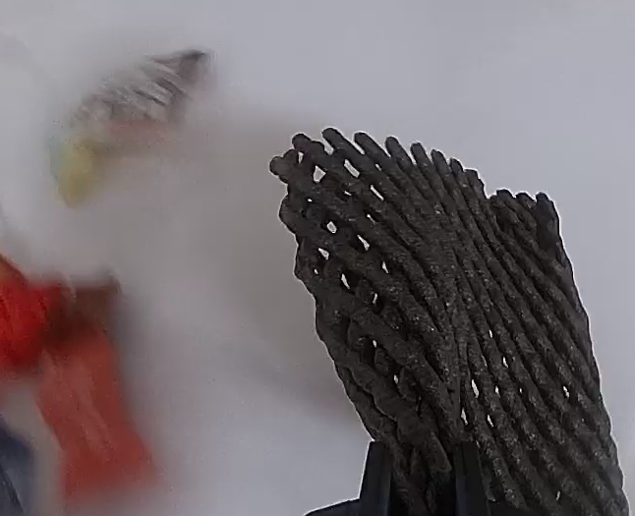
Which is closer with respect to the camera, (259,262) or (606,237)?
(606,237)

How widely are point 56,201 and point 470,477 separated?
35.4cm

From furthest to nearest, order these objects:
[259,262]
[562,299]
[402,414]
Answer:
[259,262] → [562,299] → [402,414]

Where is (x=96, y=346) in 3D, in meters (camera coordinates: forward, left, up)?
(0.283, 0.110, -0.041)

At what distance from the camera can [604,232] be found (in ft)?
0.78

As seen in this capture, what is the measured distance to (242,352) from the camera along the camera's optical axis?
0.27 meters

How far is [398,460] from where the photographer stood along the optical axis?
0.376 feet

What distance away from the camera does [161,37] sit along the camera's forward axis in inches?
17.35

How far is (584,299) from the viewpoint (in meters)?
0.23

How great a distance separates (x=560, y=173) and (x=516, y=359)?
0.516ft

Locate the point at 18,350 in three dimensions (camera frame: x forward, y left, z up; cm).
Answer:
(28.9, 15.9, -4.4)

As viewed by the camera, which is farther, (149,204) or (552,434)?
(149,204)

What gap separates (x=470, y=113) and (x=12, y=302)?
25.9 centimetres

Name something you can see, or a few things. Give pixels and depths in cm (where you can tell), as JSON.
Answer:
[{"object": "table", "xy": [423, 9], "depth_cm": 35.1}, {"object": "snack bag", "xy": [128, 107], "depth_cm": 35.0}, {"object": "black foam mesh sleeve", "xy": [452, 314]}]

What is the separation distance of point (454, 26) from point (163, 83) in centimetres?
17.7

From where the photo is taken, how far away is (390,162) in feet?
0.53

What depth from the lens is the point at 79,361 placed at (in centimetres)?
27.9

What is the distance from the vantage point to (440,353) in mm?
126
